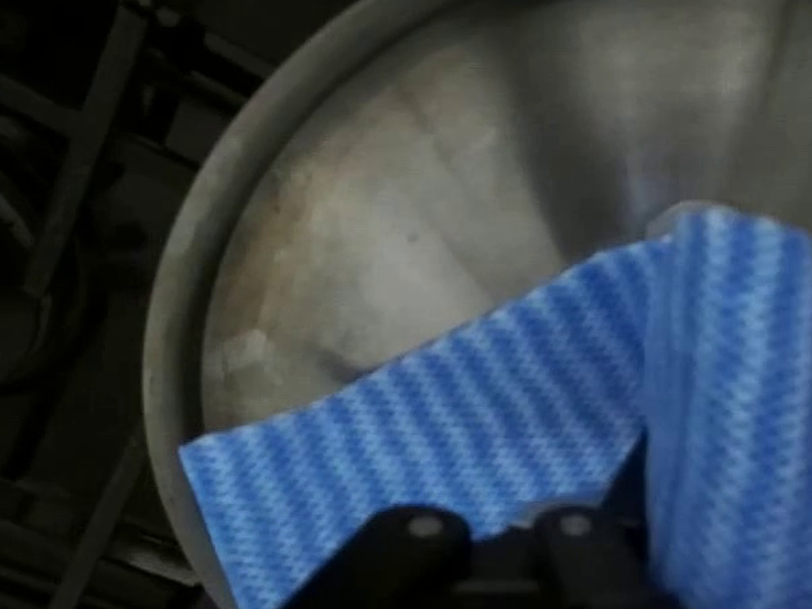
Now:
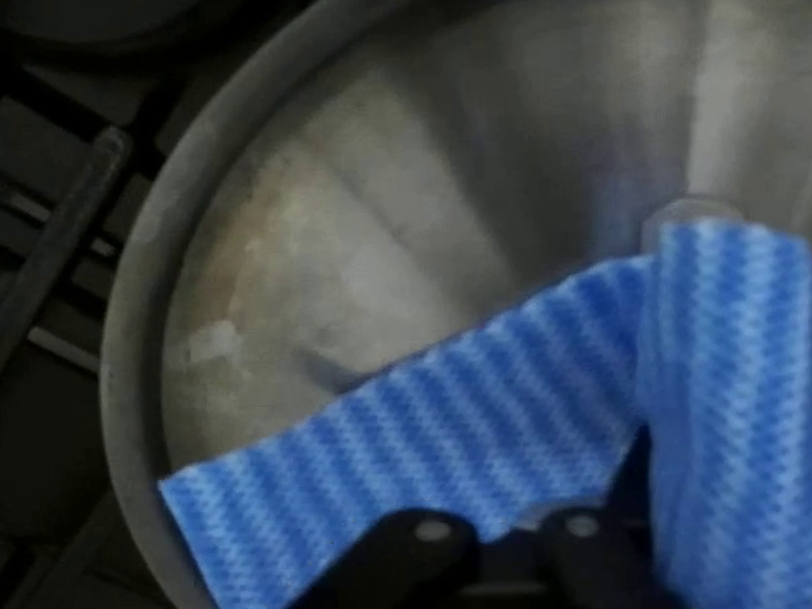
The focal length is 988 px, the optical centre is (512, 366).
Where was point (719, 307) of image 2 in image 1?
moved
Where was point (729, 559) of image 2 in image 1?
moved
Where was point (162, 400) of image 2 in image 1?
moved
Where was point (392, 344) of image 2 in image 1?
moved
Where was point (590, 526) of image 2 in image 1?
on the gripper
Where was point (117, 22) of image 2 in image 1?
out of view
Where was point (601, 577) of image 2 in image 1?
on the gripper
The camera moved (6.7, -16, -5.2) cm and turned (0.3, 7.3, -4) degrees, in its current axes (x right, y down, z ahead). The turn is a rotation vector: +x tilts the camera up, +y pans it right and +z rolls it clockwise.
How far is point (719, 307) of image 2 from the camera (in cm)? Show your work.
Match in image 1: it moved, so can't triangulate
Depth ≈ 13.8 cm
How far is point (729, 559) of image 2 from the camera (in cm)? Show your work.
Match in image 1: it moved, so can't triangulate
Depth ≈ 12.9 cm
